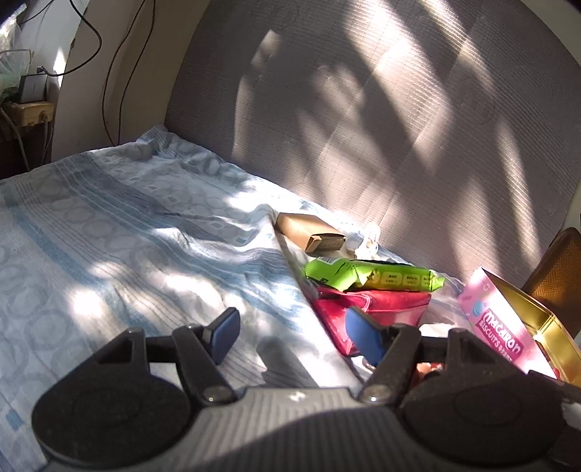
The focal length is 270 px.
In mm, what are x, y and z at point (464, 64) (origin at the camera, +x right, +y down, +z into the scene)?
(262, -291, 288)

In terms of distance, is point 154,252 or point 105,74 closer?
point 154,252

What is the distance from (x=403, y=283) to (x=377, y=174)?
0.738ft

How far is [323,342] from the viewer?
0.608 feet

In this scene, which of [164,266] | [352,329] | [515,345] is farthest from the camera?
[515,345]

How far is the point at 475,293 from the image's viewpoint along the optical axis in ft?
1.24

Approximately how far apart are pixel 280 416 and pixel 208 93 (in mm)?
477

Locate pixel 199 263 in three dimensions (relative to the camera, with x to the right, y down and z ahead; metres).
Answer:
(-0.084, 0.012, 0.220)

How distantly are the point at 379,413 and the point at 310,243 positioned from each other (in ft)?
0.87

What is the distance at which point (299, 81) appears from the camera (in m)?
0.36

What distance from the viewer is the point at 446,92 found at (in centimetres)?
32.0

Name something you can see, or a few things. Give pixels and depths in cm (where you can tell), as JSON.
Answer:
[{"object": "blue patterned bedsheet", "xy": [127, 236], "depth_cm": 20.5}, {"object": "power strip", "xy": [35, 109]}, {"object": "brown box", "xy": [309, 231], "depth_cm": 32.1}, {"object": "wallet", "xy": [374, 312]}, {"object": "pink macaron biscuit tin", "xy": [505, 330], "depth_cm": 27.3}, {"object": "grey padded headboard", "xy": [363, 127], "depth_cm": 37.8}]

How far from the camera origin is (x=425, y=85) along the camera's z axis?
32.4cm

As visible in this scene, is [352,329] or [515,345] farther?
[515,345]

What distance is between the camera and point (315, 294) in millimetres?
260

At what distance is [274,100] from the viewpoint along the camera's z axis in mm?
382

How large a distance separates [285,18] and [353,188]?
12.29 inches

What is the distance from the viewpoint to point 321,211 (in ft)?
1.42
